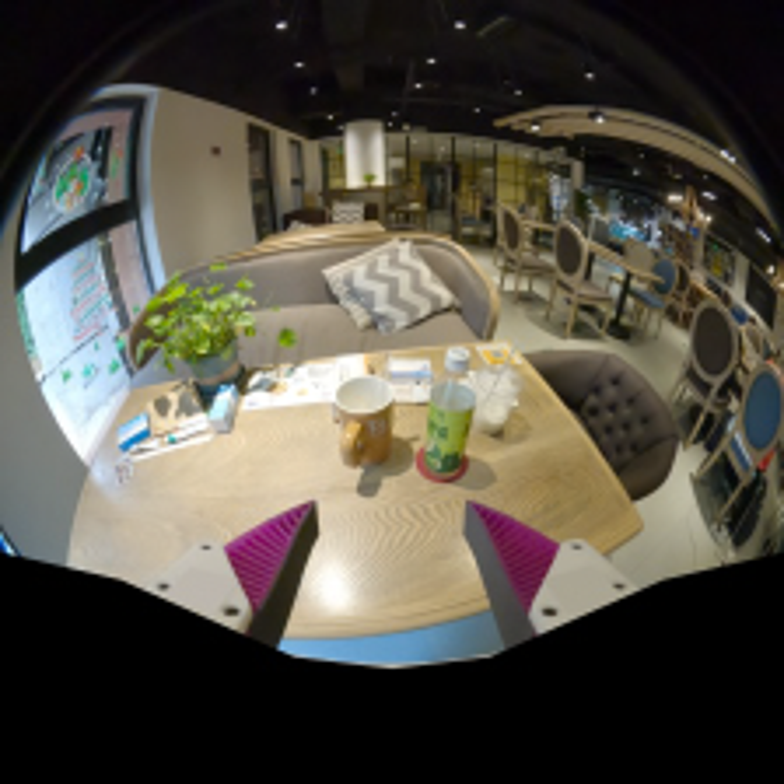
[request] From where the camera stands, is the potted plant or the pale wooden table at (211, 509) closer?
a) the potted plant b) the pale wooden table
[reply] b) the pale wooden table
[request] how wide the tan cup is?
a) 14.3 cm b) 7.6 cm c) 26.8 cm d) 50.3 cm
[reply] b) 7.6 cm
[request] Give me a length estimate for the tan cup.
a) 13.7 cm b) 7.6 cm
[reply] a) 13.7 cm
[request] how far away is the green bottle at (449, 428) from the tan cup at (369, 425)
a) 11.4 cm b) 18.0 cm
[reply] a) 11.4 cm
